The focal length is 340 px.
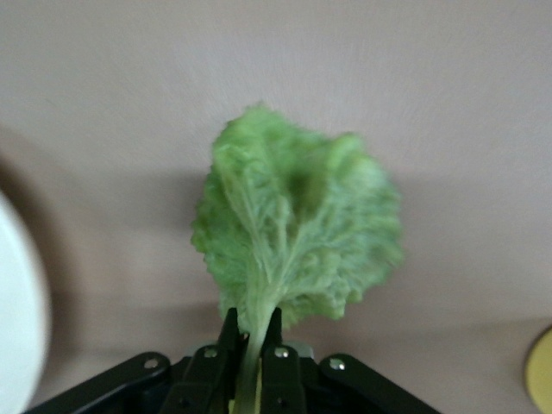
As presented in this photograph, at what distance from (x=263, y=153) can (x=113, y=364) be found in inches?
5.83

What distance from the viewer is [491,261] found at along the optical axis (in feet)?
0.572

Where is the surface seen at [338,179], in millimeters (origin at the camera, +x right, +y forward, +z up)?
(26, 144, 12)

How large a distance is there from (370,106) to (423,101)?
0.086 feet

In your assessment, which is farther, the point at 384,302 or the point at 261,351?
the point at 384,302

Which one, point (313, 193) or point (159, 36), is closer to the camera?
point (313, 193)

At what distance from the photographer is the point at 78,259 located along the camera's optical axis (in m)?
0.178

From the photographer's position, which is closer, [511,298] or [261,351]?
[261,351]

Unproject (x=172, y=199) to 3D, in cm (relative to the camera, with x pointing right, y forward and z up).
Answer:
(-5.4, 17.3, 0.5)

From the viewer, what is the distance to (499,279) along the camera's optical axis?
0.176 meters

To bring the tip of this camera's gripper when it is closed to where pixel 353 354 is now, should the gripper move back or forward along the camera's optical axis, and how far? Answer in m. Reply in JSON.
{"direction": "forward", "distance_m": 0.019}

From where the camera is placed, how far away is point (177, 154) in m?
0.169

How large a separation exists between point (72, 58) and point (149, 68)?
0.126 ft

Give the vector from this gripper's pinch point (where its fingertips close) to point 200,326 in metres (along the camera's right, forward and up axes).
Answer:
(-0.032, 0.019, -0.005)

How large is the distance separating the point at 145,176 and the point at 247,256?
72mm

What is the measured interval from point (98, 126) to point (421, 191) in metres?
0.167

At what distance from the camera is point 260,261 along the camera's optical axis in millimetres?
137

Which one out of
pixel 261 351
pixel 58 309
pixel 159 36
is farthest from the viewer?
pixel 58 309

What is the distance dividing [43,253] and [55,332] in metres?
0.046

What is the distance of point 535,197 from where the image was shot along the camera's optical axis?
0.554ft

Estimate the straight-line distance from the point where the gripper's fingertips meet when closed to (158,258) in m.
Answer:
0.064

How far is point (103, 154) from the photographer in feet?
0.557

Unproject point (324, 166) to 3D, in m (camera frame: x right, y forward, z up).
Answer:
(0.020, 0.145, 0.018)

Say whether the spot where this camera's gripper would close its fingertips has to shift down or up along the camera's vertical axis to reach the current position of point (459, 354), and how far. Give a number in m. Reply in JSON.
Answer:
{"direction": "down", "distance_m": 0.021}

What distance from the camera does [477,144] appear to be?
0.165 metres

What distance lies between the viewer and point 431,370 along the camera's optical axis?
18.4 cm

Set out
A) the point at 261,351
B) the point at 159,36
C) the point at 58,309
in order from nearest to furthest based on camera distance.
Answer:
the point at 261,351 → the point at 159,36 → the point at 58,309
